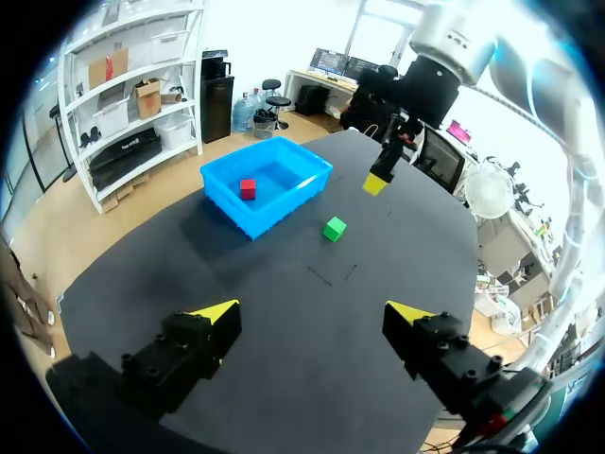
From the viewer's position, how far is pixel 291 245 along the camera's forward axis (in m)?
0.350

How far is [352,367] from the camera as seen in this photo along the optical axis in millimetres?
240

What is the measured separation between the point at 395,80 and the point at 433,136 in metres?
1.416

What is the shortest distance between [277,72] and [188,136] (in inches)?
55.63

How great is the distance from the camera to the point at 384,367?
24.6cm

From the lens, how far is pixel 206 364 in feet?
0.193

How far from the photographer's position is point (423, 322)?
71 millimetres

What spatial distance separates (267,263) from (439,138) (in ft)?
4.831

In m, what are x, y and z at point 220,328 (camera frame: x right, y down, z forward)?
(-0.043, 0.046, 0.080)

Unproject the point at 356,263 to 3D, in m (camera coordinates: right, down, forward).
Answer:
(0.084, 0.059, 0.359)

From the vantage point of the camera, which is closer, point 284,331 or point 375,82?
point 375,82

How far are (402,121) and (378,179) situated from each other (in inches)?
2.92

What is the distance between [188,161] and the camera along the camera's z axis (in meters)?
1.461

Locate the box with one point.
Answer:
[273,214]

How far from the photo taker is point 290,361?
23.0 centimetres

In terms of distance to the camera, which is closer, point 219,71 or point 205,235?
point 205,235

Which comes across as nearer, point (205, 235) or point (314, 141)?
point (205, 235)

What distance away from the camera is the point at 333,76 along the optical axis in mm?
2248
